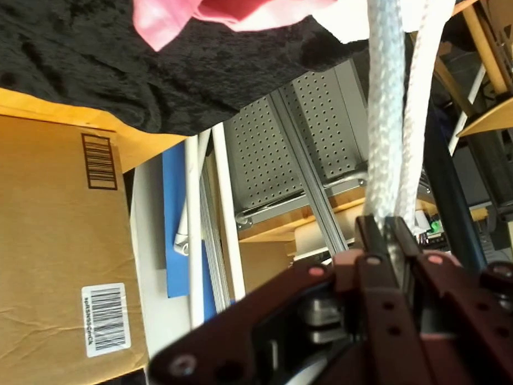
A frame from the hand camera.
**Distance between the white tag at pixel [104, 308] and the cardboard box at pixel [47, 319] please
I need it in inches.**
2.3 inches

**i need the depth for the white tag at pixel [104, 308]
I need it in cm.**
47.6 centimeters

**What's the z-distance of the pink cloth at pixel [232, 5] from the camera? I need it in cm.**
26.8 centimeters

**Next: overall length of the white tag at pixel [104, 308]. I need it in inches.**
3.0 inches

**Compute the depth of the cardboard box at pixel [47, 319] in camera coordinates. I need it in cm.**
43.0 centimeters

